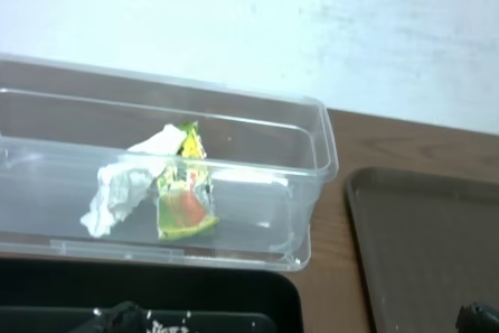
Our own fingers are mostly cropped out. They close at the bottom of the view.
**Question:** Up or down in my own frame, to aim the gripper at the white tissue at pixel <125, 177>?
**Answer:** down

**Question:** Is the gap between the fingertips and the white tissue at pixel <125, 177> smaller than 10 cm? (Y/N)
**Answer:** N

